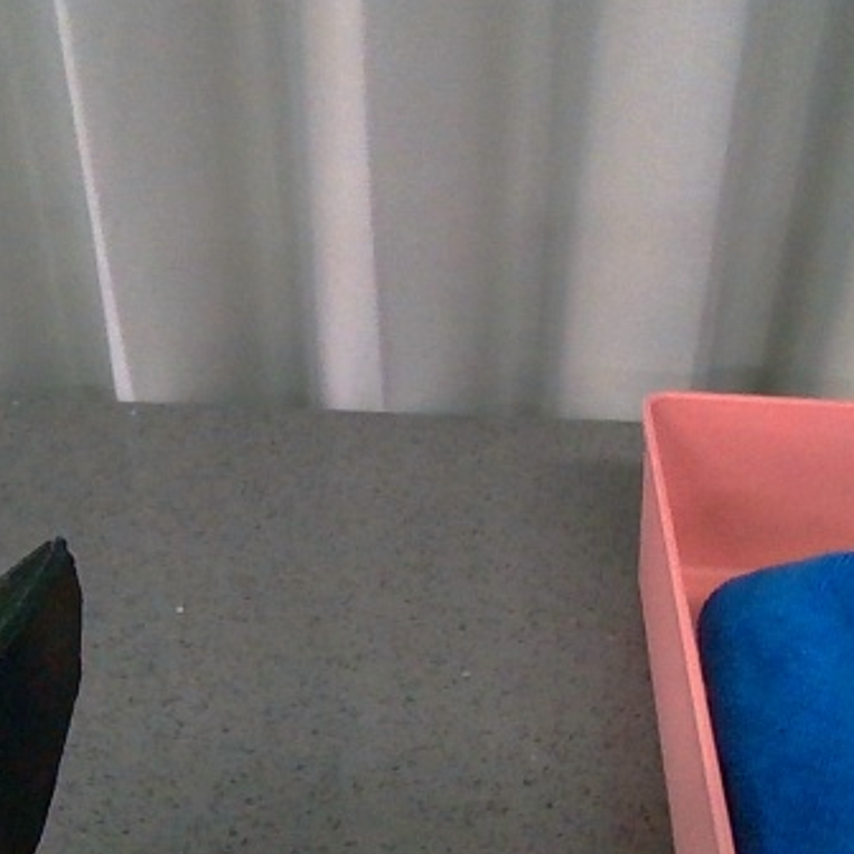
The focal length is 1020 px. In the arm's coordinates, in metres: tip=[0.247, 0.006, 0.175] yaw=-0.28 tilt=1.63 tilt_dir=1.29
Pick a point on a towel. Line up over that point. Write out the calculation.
Towel: pixel (829, 743)
Spot straight below the gripper: below the image
Gap right in the image ≈ 0.131 m
Gap up in the image ≈ 0.156 m
Image right, in the arm's axes = (cos(yaw), sin(yaw)) = (cos(-0.28), sin(-0.28)) = (0.961, -0.276)
Image up, in the arm's axes = (-sin(yaw), cos(yaw)) = (0.276, 0.961)
Move = gap right × image right + gap up × image up = 0.131 × (0.961, -0.276) + 0.156 × (0.276, 0.961) = (0.169, 0.114) m
Goal = tip + move = (0.247, 0.006) + (0.169, 0.114) = (0.416, 0.120) m
Distance to move = √(0.169² + 0.114²) = 0.204 m
Lined up already (within 0.02 m)? 0.204 ≥ 0.02, so no
